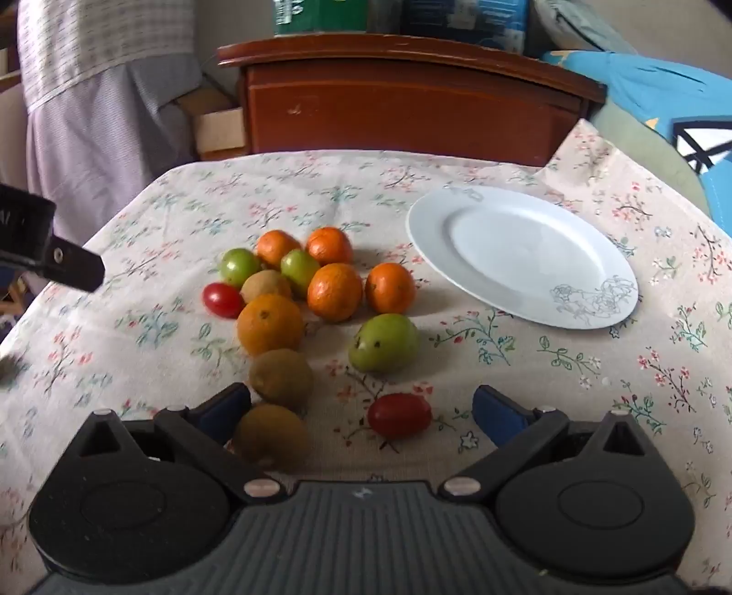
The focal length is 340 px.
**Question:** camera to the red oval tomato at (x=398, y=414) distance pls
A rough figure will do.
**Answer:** About 14cm

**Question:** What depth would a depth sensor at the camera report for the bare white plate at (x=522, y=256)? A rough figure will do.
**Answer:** About 25cm

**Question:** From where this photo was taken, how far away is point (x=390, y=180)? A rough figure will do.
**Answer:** About 35cm

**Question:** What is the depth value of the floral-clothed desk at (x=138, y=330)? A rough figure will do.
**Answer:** About 18cm

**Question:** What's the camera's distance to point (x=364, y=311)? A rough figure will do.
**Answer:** About 20cm

